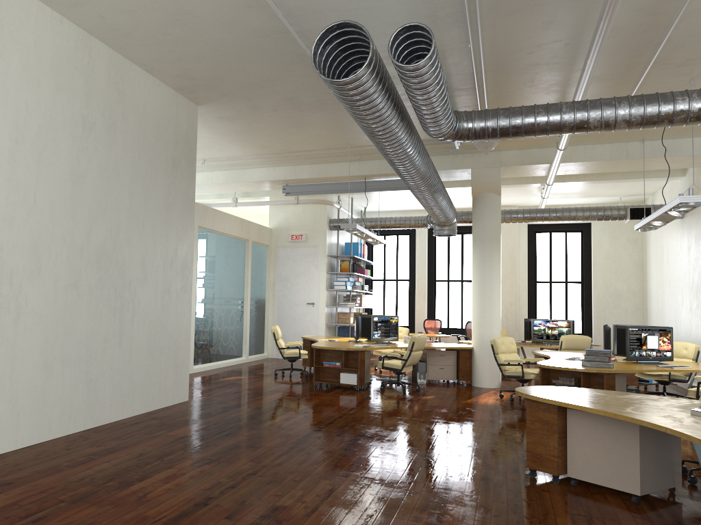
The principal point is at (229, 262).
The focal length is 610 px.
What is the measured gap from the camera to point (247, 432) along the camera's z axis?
6.88 m

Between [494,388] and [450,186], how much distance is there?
16.6 ft

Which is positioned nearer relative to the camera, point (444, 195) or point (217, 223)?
point (444, 195)

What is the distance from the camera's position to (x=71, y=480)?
489cm

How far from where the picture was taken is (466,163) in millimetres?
11567

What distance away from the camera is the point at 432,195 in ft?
33.5

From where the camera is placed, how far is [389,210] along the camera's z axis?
18.7 m

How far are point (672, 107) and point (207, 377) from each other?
8.43m

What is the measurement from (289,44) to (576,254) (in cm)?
2137

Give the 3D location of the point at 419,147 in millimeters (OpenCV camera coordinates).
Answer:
(2439, -1466, 7761)

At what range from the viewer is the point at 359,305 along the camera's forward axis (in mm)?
16905

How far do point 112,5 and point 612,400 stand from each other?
589cm

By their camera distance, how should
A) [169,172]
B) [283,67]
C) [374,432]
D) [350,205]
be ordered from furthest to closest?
[350,205] > [169,172] > [283,67] > [374,432]

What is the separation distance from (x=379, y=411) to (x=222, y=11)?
18.6ft

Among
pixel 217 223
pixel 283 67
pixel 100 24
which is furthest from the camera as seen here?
pixel 217 223

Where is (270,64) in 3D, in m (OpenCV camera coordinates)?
(0.52, -2.47, 7.56)

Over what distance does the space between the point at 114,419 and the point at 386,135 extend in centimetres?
455

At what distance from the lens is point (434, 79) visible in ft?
17.1

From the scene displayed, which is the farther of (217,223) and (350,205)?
(350,205)

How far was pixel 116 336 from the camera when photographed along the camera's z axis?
7314 mm

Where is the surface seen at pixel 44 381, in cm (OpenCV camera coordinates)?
(-187, 121, 617)

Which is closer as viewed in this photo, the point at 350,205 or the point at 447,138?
the point at 447,138

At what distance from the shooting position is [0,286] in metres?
5.63
